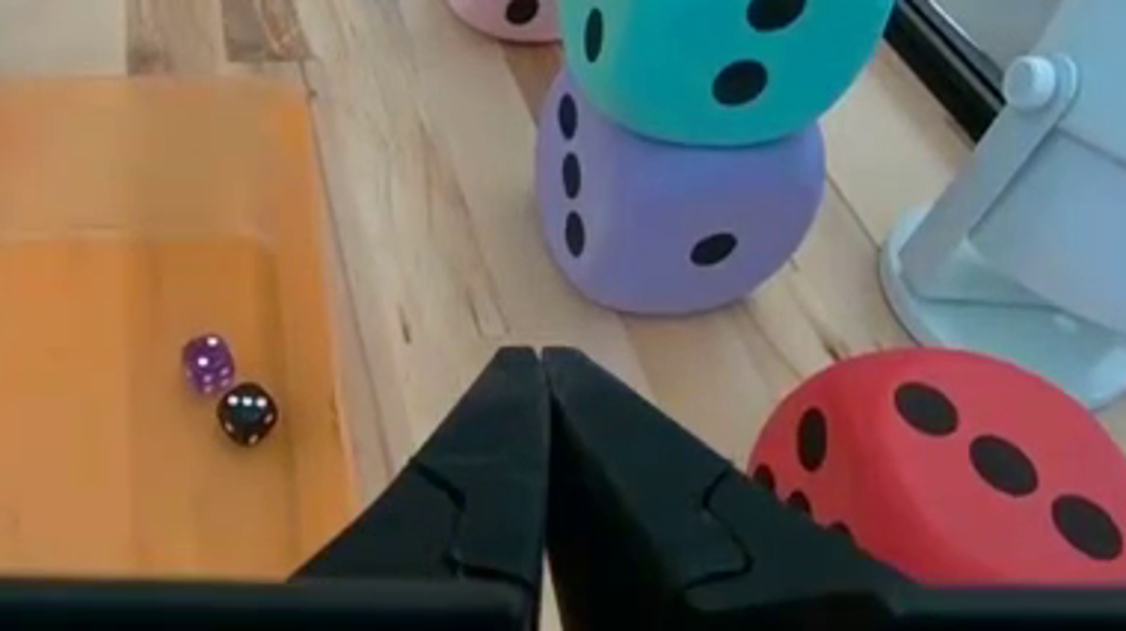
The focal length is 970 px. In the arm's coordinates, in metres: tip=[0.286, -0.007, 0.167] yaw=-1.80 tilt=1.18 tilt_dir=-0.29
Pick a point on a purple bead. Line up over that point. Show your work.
Purple bead: at (205, 351)
Going straight down, the gripper lands: below the image
Error right in the image ~ -0.065 m
Error up in the image ~ 0.131 m
Image right, in the arm's axes = (cos(yaw), sin(yaw)) = (cos(-1.80), sin(-1.80)) = (-0.227, -0.974)
Image up, in the arm's axes = (-sin(yaw), cos(yaw)) = (0.974, -0.227)
Move = error right * image right + error up * image up = -0.065 * (-0.227, -0.974) + 0.131 * (0.974, -0.227) = (0.142, 0.034) m
Goal = tip + move = (0.286, -0.007) + (0.142, 0.034) = (0.428, 0.027) m
Length of the move = sqrt(0.142**2 + 0.034**2) = 0.146 m
Lined up before moving (within 0.02 m)? 0.146 >= 0.02, so no
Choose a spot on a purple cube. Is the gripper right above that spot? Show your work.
Purple cube: at (674, 220)
Going straight down, the gripper lands: below the image
Error right in the image ~ 0.083 m
Error up in the image ~ 0.170 m
Image right, in the arm's axes = (cos(yaw), sin(yaw)) = (cos(-1.80), sin(-1.80)) = (-0.227, -0.974)
Image up, in the arm's axes = (-sin(yaw), cos(yaw)) = (0.974, -0.227)
Move = error right * image right + error up * image up = 0.083 * (-0.227, -0.974) + 0.170 * (0.974, -0.227) = (0.147, -0.119) m
Goal = tip + move = (0.286, -0.007) + (0.147, -0.119) = (0.433, -0.126) m
Length of the move = sqrt(0.147**2 + (-0.119)**2) = 0.189 m
Lined up (within 0.02 m)? 0.189 >= 0.02, so no
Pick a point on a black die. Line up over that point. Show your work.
Black die: at (247, 407)
Going straight down, the gripper lands: below the image
Error right in the image ~ -0.049 m
Error up in the image ~ 0.110 m
Image right, in the arm's axes = (cos(yaw), sin(yaw)) = (cos(-1.80), sin(-1.80)) = (-0.227, -0.974)
Image up, in the arm's axes = (-sin(yaw), cos(yaw)) = (0.974, -0.227)
Move = error right * image right + error up * image up = -0.049 * (-0.227, -0.974) + 0.110 * (0.974, -0.227) = (0.118, 0.023) m
Goal = tip + move = (0.286, -0.007) + (0.118, 0.023) = (0.404, 0.016) m
Length of the move = sqrt(0.118**2 + 0.023**2) = 0.120 m
Lined up before moving (within 0.02 m)? 0.120 >= 0.02, so no
